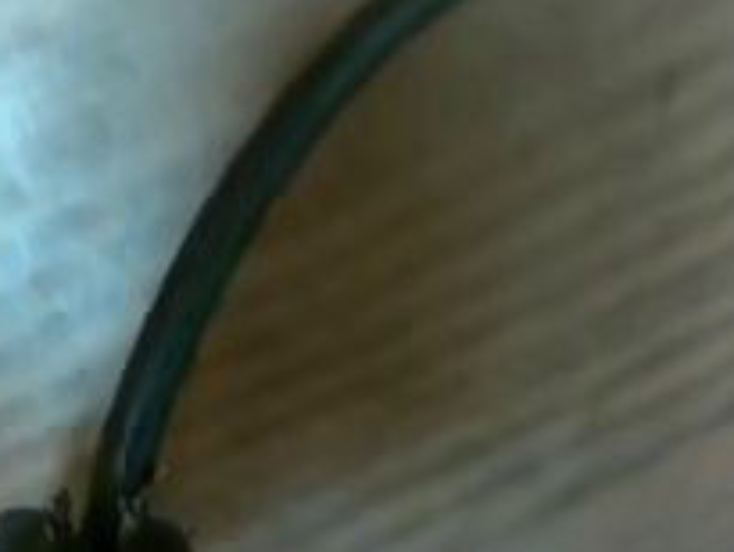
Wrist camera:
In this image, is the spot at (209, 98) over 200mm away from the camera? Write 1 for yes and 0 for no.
0
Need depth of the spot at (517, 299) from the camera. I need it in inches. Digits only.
4.7
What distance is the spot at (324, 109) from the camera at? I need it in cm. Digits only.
11.4
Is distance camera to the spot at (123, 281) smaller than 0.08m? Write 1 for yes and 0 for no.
0
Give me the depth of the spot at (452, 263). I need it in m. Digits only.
0.117
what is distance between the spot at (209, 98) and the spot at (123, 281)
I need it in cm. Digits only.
2.0
